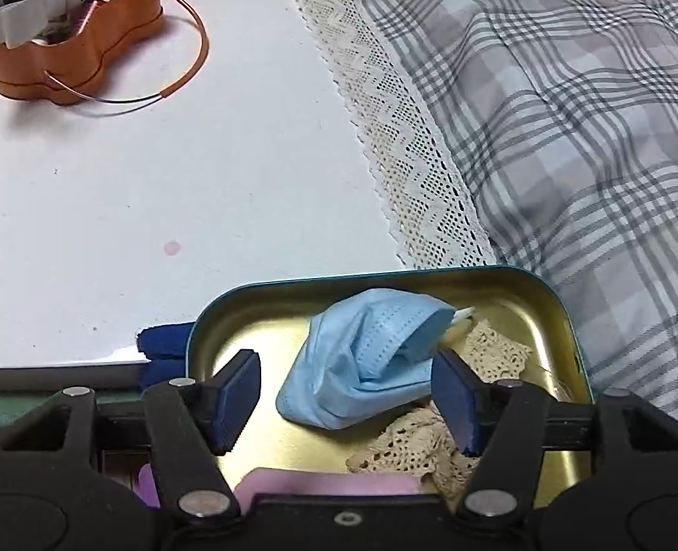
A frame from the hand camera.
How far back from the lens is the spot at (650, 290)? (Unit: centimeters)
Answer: 22.4 cm or so.
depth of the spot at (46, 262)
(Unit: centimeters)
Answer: Close to 27.6 cm.
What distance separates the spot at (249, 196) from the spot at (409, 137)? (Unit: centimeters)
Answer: 12.6 cm or so.
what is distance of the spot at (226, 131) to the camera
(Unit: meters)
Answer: It's about 0.343 m away.
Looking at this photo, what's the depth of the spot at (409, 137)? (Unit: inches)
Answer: 13.7 in from the camera.
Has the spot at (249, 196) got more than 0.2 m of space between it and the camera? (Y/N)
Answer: Y.
